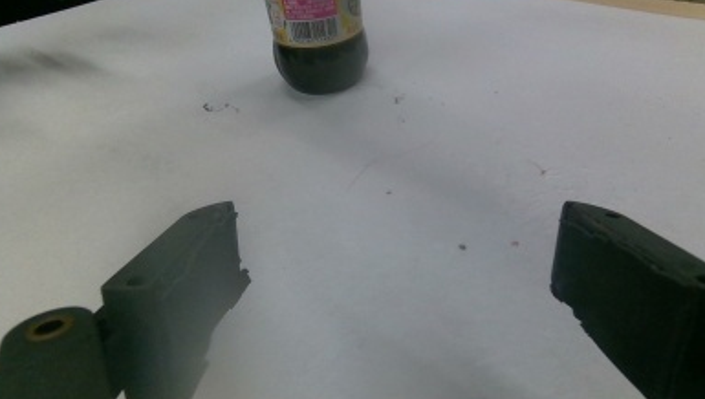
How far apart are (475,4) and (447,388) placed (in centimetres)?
35.7

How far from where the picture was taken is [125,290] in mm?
61

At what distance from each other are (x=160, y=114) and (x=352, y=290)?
0.202 metres

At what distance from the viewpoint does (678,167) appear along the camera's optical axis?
0.623ft

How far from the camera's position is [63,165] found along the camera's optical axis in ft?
0.797

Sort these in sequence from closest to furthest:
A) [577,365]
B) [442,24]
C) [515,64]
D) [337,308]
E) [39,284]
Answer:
[577,365]
[337,308]
[39,284]
[515,64]
[442,24]

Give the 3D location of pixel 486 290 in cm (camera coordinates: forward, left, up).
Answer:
(15.2, -5.1, -3.5)

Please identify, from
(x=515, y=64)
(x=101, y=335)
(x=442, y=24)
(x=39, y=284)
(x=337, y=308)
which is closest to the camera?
(x=101, y=335)

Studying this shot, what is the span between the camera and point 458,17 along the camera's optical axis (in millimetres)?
353

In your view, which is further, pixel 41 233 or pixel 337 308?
pixel 41 233

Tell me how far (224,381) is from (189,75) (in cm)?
25.7

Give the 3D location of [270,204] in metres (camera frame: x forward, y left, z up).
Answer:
(0.200, 0.041, -0.002)

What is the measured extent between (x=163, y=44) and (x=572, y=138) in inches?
13.89

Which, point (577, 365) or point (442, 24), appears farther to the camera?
point (442, 24)

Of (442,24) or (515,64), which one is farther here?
(442,24)

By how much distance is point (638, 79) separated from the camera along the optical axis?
250 mm

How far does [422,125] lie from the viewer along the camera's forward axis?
237 millimetres

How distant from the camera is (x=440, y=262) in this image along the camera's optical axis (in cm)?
16.4

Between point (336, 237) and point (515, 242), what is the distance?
0.255ft

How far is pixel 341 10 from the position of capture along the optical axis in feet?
0.769

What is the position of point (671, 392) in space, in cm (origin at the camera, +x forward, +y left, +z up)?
(6.6, -5.4, -3.3)

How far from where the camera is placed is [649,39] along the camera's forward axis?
290mm

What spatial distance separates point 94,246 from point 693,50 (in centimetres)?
39.3
